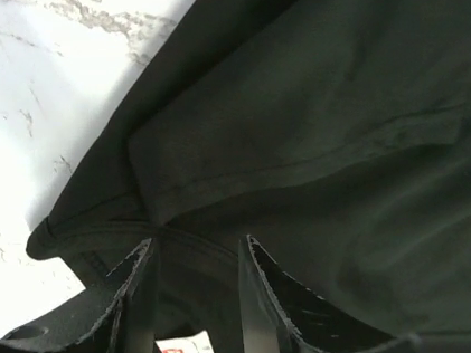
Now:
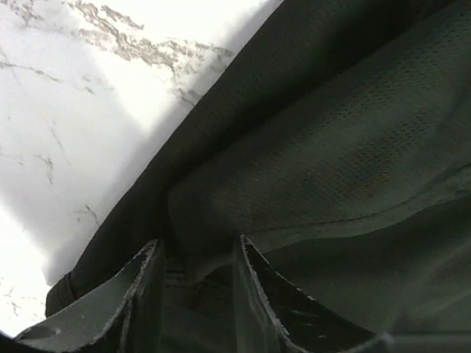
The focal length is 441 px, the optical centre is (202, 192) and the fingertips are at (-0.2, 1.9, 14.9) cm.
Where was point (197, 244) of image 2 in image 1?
[157, 191]
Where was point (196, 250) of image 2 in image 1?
[157, 197]
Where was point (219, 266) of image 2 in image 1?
[180, 213]
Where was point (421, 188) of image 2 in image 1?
[345, 135]
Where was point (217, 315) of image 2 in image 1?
[178, 259]
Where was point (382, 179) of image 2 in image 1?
[307, 124]
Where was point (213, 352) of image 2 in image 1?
[180, 302]
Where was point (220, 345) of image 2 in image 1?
[187, 295]
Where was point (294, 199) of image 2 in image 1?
[235, 146]
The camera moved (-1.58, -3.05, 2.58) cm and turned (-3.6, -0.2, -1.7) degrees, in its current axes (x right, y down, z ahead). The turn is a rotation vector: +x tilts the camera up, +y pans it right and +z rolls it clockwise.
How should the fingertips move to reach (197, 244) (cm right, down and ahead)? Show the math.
Match in image 1: (157, 191)
Lens distortion: small
Corrected for the turn = (157, 191) rotated by (3.6, 0.2, 1.7) degrees = (159, 162)
Shift in y = 162 − 244 = -82 px
Pixels from centre = 162 − 192 = -30 px
Depth = (focal length × move down − pixels from centre × move ahead) ÷ shift = (441 × (-3.05) − (-30) × 2.58) ÷ (-82) = (-1345.05 − (-77.4)) ÷ (-82) = -1267.65 ÷ (-82) = 15.5 cm
Right of the camera = (x − centre x) × depth ÷ focal length = (197 − 202) × 15.5 ÷ 441 = -0.2 cm
Down from the camera = (y − centre y) × depth ÷ focal length = (244 − 192) × 15.5 ÷ 441 = 1.8 cm
From the fingertips = (right, down, depth) − fingertips = (-0.2, 1.8, 15.5) − (-0.2, 1.9, 14.9) = (0.0, -0.1, 0.6) cm
Is that point where the fingertips would close? yes
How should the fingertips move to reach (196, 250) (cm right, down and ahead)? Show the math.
Match in image 1: (157, 197)
Lens distortion: small
Corrected for the turn = (157, 197) rotated by (3.6, 0.2, 1.7) degrees = (159, 168)
Shift in y = 168 − 250 = -82 px
Pixels from centre = 168 − 192 = -24 px
Depth = (focal length × move down − pixels from centre × move ahead) ÷ shift = (441 × (-3.05) − (-24) × 2.58) ÷ (-82) = (-1345.05 − (-61.92)) ÷ (-82) = -1283.13 ÷ (-82) = 15.6 cm
Right of the camera = (x − centre x) × depth ÷ focal length = (196 − 202) × 15.6 ÷ 441 = -0.2 cm
Down from the camera = (y − centre y) × depth ÷ focal length = (250 − 192) × 15.6 ÷ 441 = 2.1 cm
From the fingertips = (right, down, depth) − fingertips = (-0.2, 2.1, 15.6) − (-0.2, 1.9, 14.9) = (0.0, 0.2, 0.7) cm
Is that point where the fingertips would close? yes
